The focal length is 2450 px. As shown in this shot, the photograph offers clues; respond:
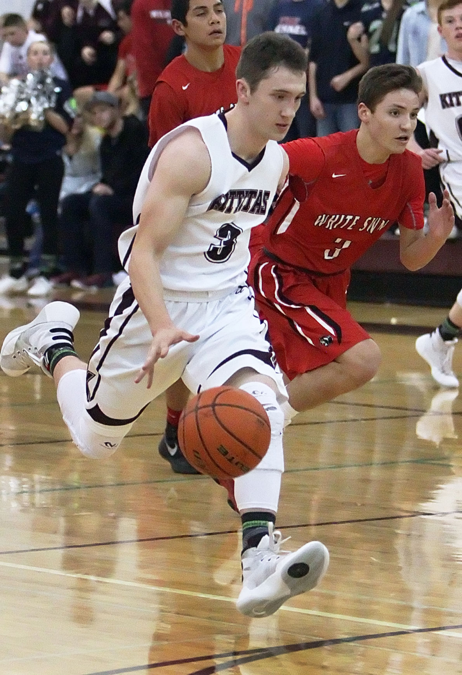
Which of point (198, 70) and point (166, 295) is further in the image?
point (198, 70)

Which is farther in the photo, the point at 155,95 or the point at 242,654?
the point at 155,95

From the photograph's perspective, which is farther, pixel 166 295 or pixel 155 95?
pixel 155 95

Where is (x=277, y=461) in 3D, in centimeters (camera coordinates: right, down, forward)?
(12, 31, 618)

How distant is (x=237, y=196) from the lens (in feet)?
22.4

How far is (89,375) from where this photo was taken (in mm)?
7359

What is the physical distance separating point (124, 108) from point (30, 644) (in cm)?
1583

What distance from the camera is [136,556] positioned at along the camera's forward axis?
22.4 ft

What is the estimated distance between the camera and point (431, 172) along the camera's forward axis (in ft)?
54.4

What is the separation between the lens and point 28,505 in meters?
7.87

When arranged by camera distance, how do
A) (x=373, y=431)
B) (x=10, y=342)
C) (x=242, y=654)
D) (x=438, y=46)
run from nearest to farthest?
1. (x=242, y=654)
2. (x=10, y=342)
3. (x=373, y=431)
4. (x=438, y=46)

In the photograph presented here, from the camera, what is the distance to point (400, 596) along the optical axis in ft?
20.5

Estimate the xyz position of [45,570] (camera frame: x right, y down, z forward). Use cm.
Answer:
(-49, 62, 651)

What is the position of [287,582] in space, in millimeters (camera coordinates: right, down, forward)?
(130, 566, 5648)

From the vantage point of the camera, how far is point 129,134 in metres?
20.1

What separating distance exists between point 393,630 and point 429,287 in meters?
14.3

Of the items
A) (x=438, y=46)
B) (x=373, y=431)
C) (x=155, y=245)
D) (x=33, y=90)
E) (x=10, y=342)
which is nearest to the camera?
(x=155, y=245)

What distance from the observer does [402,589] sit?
636cm

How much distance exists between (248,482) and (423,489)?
248cm

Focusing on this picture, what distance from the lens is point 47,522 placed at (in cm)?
748

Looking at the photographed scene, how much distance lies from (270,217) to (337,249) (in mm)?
494

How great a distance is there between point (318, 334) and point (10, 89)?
39.6 ft

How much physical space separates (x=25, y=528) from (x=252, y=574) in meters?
1.64
